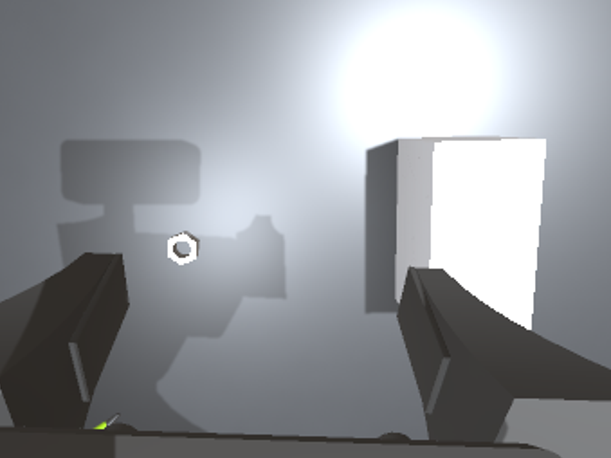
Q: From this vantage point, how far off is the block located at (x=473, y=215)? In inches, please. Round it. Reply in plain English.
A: The camera is separated from the block located at (x=473, y=215) by 8 inches.
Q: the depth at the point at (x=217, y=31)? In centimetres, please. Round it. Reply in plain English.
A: The point at (x=217, y=31) is at a depth of 25 centimetres.
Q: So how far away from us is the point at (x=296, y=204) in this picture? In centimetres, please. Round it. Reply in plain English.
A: From the lens, the point at (x=296, y=204) is about 27 centimetres away.
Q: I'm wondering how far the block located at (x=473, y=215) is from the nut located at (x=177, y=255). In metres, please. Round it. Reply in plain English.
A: The distance of the nut located at (x=177, y=255) from the block located at (x=473, y=215) is about 0.16 metres.
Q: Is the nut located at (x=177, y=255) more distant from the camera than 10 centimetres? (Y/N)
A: Y
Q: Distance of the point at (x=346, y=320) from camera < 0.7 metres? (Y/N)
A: Y
